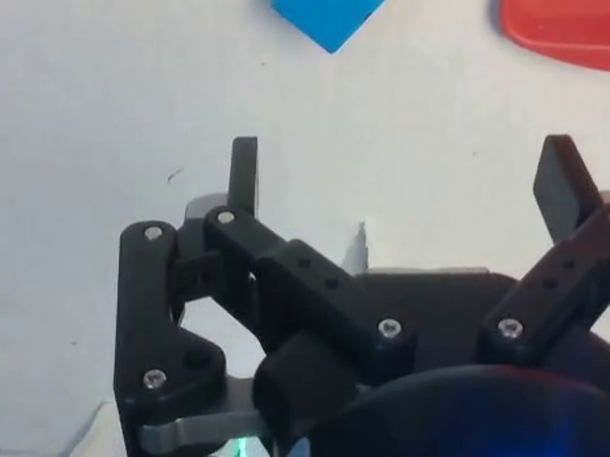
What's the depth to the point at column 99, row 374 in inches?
The depth is 30.0 inches.
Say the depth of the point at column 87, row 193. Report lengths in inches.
It's roughly 24.5 inches from the lens.
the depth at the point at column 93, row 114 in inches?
Somewhere near 22.7 inches.
